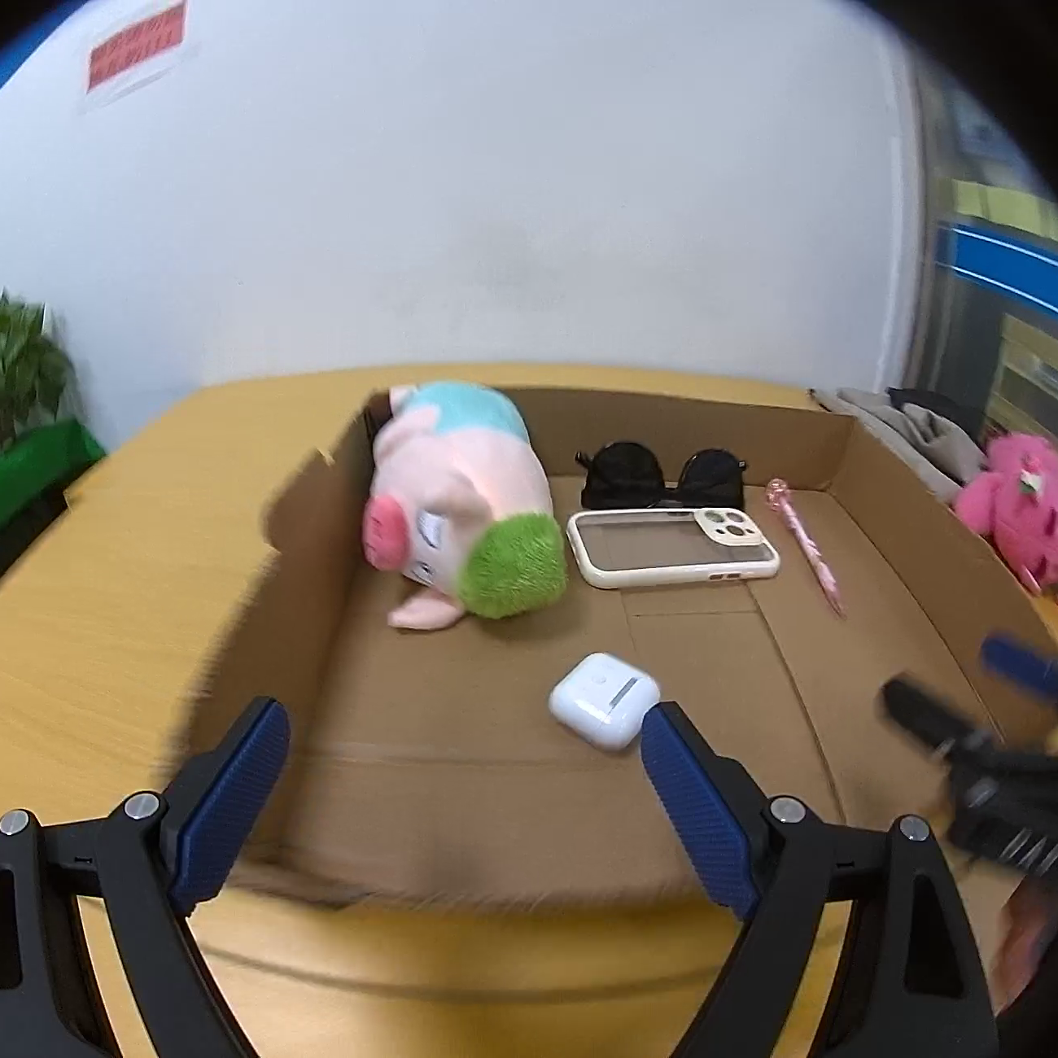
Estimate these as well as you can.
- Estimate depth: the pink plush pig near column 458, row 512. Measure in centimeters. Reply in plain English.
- The depth of the pink plush pig near column 458, row 512 is 24.6 centimeters.
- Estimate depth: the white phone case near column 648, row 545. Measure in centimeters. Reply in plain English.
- The depth of the white phone case near column 648, row 545 is 32.5 centimeters.
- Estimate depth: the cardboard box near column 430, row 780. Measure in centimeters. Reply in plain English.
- The depth of the cardboard box near column 430, row 780 is 20.1 centimeters.
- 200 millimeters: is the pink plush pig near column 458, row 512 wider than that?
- no
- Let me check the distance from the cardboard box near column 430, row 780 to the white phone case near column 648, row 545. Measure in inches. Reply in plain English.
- The distance separating the cardboard box near column 430, row 780 and the white phone case near column 648, row 545 is roughly 8.5 inches.
